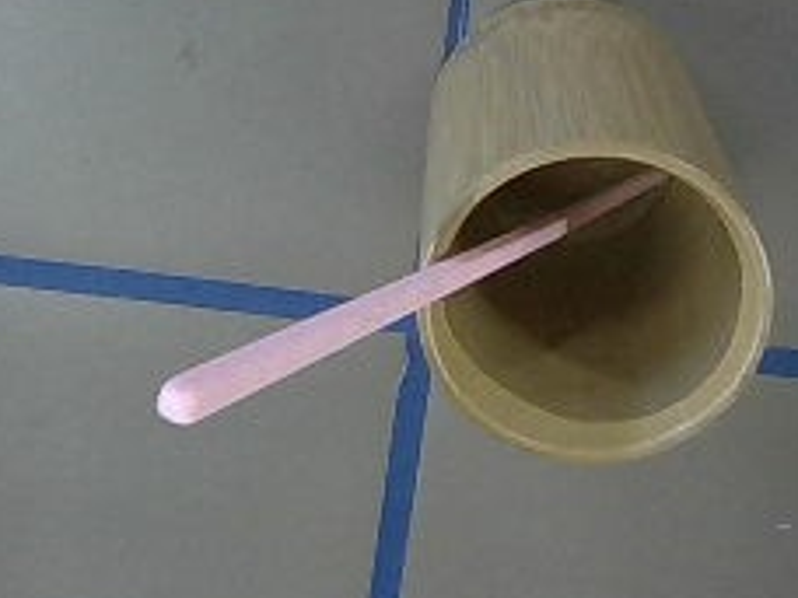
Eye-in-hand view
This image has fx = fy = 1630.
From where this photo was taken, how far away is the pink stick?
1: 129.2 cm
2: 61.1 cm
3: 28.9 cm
3

